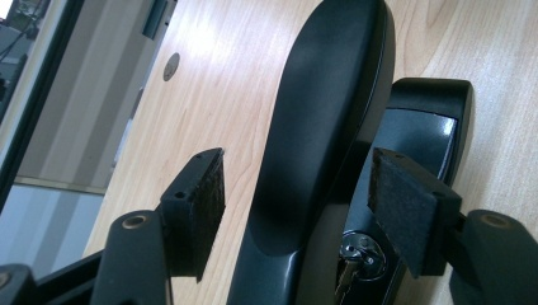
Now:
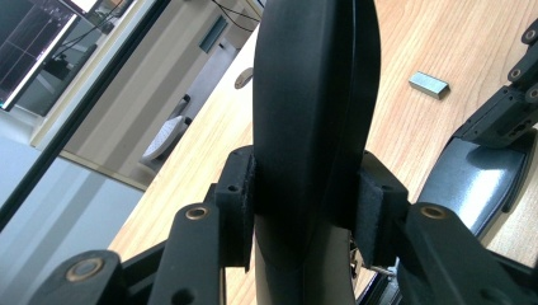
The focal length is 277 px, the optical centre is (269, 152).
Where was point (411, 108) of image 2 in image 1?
hidden
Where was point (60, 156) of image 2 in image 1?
[21, 184]
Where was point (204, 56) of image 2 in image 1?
[151, 43]
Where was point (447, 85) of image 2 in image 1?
hidden
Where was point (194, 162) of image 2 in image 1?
[137, 173]
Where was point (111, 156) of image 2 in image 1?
[78, 171]
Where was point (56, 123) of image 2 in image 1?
[4, 151]
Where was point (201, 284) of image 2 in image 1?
on the gripper
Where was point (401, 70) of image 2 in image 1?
hidden
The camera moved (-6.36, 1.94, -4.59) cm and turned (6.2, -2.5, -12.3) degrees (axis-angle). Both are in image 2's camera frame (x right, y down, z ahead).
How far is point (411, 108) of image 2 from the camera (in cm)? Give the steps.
In image 1: hidden, so can't triangulate
Estimated depth ≈ 26.0 cm
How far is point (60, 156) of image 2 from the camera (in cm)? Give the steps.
In image 1: (21, 184)
Lens distortion: small
With the camera's turn undone = (21, 184) rotated by (-6.2, 2.5, 12.3) degrees = (36, 162)
Parallax in x = 36 − 60 = -24 px
Pixels from centre = 36 − 269 = -233 px
Depth = (focal length × move right − pixels from centre × move ahead) / parallax = (277 × (-6.36) − (-233) × (-4.59)) / (-24) = (-1761.72 − 1069.47) / (-24) = -2831.19 / (-24) = 118.0 cm
